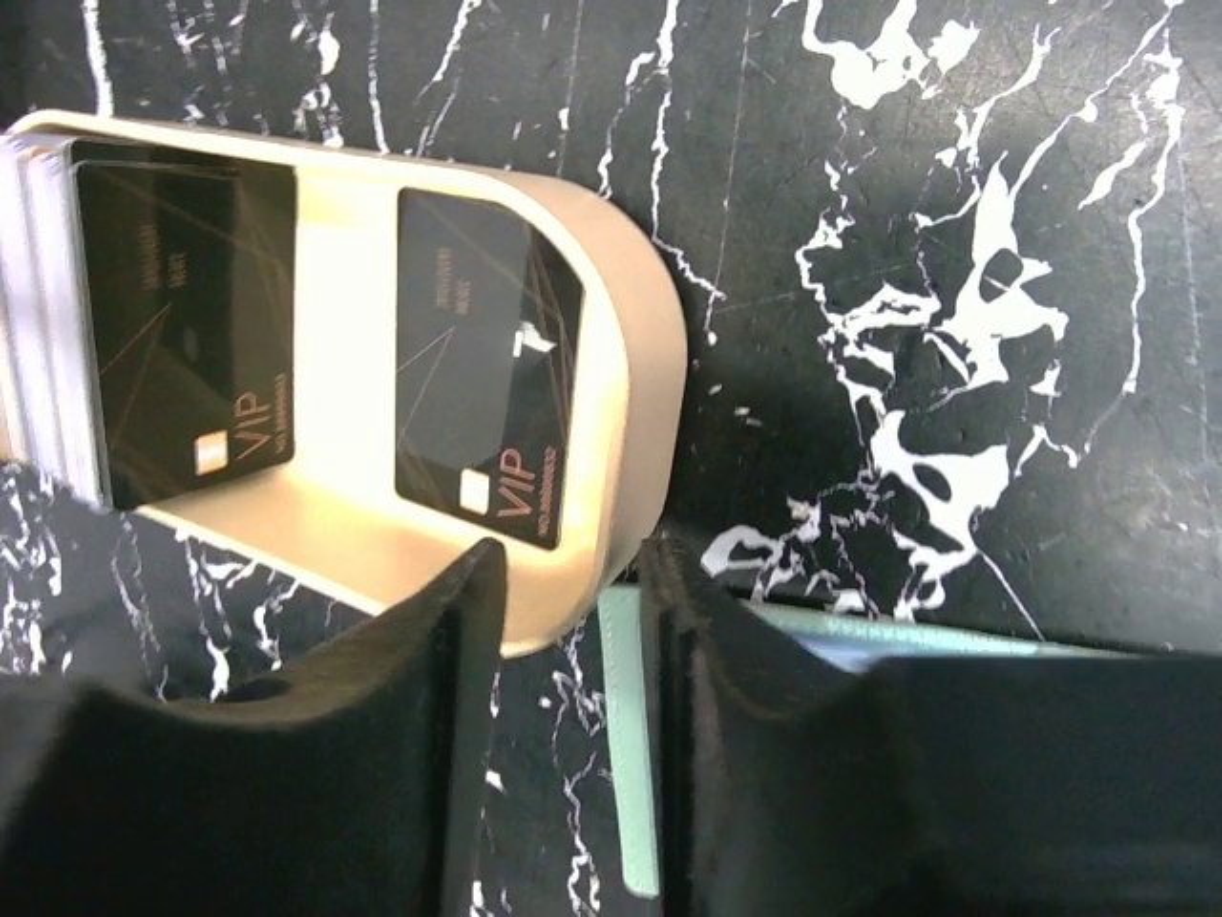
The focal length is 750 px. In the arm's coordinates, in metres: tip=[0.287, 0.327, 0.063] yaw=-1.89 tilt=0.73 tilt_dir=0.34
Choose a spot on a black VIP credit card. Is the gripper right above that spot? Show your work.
Black VIP credit card: at (489, 297)
Spot straight below the gripper: (658, 486)
Offset right in the picture ≈ -0.044 m
Offset up in the picture ≈ 0.043 m
Picture right, in the arm's axes = (cos(yaw), sin(yaw)) = (cos(-1.89), sin(-1.89)) = (-0.314, -0.949)
Picture up, in the arm's axes = (-sin(yaw), cos(yaw)) = (0.949, -0.314)
Move = offset right · picture right + offset up · picture up = -0.044 · (-0.314, -0.949) + 0.043 · (0.949, -0.314) = (0.055, 0.028) m
Target = tip + move = (0.287, 0.327) + (0.055, 0.028) = (0.342, 0.355) m
Length of the move = √(0.055² + 0.028²) = 0.062 m
Lined up (within 0.02 m)? 0.062 ≥ 0.02, so no
